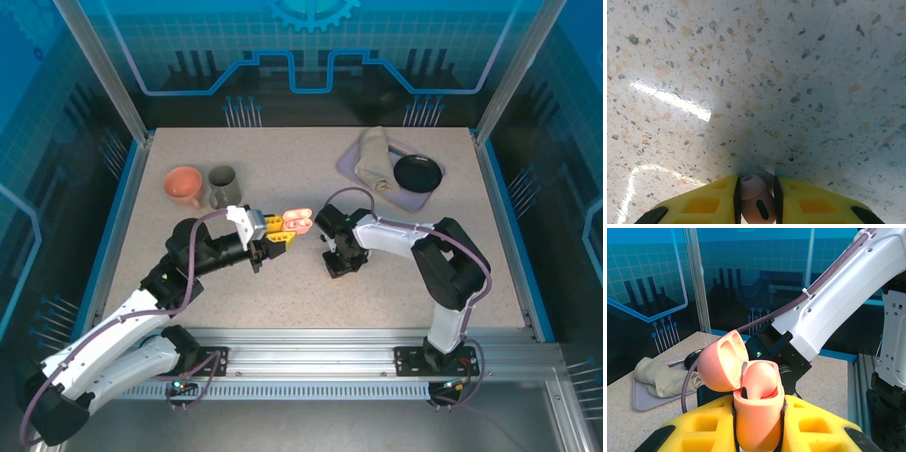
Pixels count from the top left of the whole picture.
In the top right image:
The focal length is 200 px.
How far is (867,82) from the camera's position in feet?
0.23

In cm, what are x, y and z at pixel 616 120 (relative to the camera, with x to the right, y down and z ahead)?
(-6.1, 0.4, 8.5)

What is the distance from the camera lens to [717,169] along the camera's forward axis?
0.299 ft

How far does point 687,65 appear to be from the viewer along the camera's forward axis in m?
0.07

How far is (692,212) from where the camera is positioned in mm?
68

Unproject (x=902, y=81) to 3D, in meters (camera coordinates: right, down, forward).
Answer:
(0.050, -0.011, 0.068)

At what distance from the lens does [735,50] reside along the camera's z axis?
0.07 meters

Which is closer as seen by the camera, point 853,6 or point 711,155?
point 853,6

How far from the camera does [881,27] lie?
62 mm

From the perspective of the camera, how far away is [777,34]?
6.6 cm

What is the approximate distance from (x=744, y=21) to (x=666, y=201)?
0.07 meters

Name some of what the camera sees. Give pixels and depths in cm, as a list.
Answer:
- salmon-pink earbud (755, 204): 8.2 cm

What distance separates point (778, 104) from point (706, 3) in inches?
1.66

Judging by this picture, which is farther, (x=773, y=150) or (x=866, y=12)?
(x=773, y=150)

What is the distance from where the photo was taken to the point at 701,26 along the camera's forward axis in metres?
0.07

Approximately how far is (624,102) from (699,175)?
0.05 meters

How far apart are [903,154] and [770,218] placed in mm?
60
